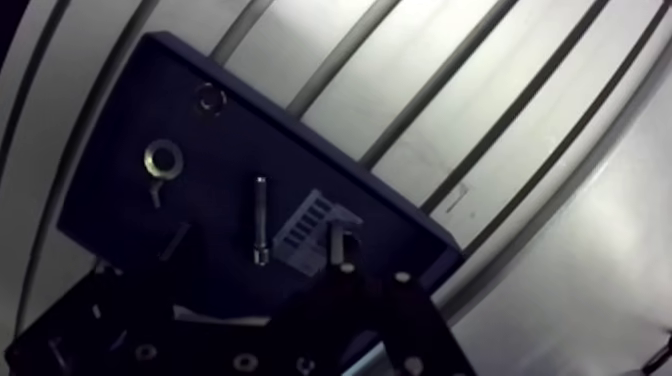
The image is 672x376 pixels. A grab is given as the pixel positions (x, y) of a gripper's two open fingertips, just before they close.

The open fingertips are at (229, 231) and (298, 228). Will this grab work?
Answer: Yes

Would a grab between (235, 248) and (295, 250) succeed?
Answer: Yes

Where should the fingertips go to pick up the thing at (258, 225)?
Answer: [[234, 220], [288, 215]]

